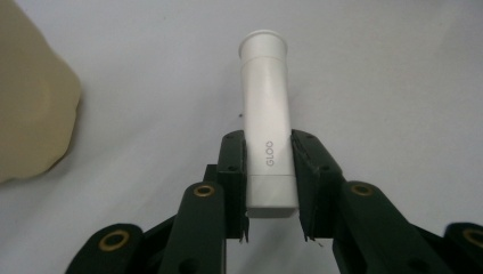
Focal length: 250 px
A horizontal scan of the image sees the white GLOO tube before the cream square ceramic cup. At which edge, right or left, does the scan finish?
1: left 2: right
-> 1
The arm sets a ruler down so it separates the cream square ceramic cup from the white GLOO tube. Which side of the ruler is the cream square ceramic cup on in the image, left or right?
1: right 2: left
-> 2
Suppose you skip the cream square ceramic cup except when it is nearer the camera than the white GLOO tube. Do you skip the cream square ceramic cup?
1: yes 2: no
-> 1
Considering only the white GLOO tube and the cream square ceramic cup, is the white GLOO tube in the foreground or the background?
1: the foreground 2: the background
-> 1
